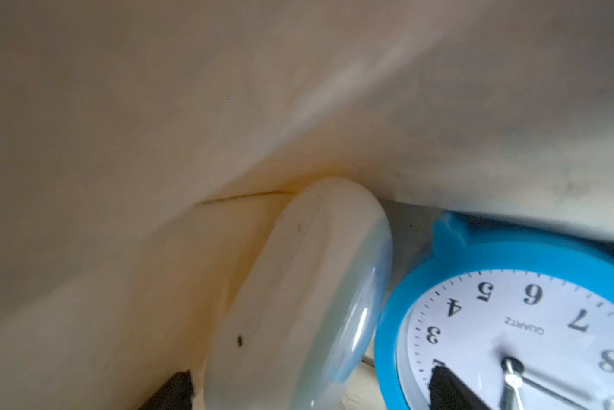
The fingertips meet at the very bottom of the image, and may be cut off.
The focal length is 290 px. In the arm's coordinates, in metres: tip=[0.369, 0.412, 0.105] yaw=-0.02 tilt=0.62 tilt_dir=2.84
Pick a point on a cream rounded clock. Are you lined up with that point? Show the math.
Cream rounded clock: at (293, 329)
Going straight down, the gripper lands at: (307, 391)
Offset right in the image ≈ -0.005 m
Offset up in the image ≈ 0.020 m
Image right, in the arm's axes = (cos(yaw), sin(yaw)) = (cos(-0.02), sin(-0.02)) = (1.000, -0.020)
Image up, in the arm's axes = (-sin(yaw), cos(yaw)) = (0.020, 1.000)
Move = offset right · image right + offset up · image up = -0.005 · (1.000, -0.020) + 0.020 · (0.020, 1.000) = (-0.005, 0.020) m
New position = tip + move = (0.369, 0.412) + (-0.005, 0.020) = (0.364, 0.432) m
Distance to move = √((-0.005)² + 0.020²) = 0.021 m
Lined up (within 0.02 m)? 0.021 ≥ 0.02, so no
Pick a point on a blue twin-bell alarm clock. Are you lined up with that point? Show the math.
Blue twin-bell alarm clock: at (539, 329)
Going straight down, the gripper lands at: (307, 391)
Offset right in the image ≈ 0.062 m
Offset up in the image ≈ 0.010 m
Image right, in the arm's axes = (cos(yaw), sin(yaw)) = (cos(-0.02), sin(-0.02)) = (1.000, -0.020)
Image up, in the arm's axes = (-sin(yaw), cos(yaw)) = (0.020, 1.000)
Move = offset right · image right + offset up · image up = 0.062 · (1.000, -0.020) + 0.010 · (0.020, 1.000) = (0.062, 0.009) m
New position = tip + move = (0.369, 0.412) + (0.062, 0.009) = (0.431, 0.421) m
Distance to move = √(0.062² + 0.009²) = 0.063 m
Lined up (within 0.02 m)? 0.063 ≥ 0.02, so no
